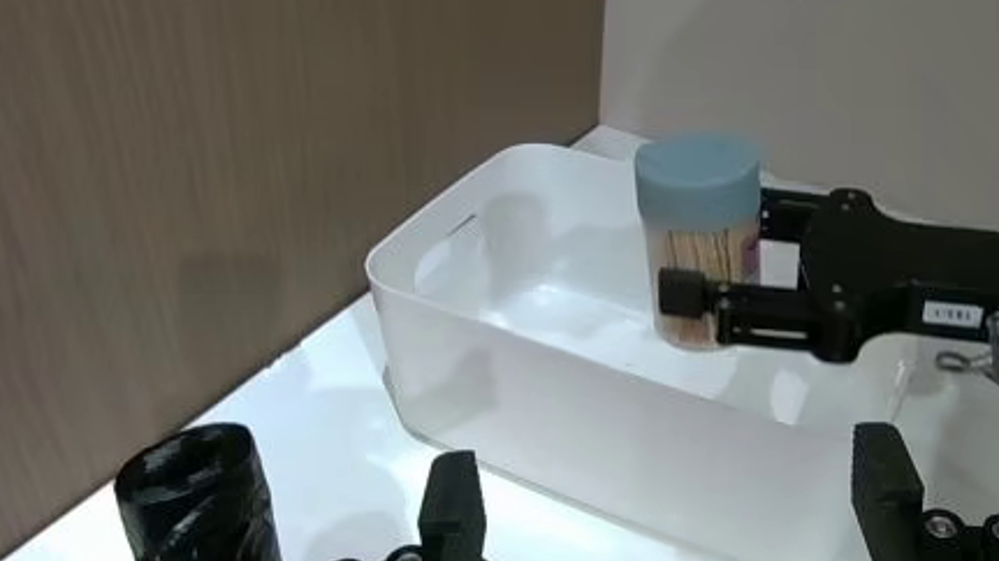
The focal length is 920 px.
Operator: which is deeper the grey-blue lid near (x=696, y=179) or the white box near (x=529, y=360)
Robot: The white box
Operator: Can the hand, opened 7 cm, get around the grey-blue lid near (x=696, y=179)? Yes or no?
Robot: Yes
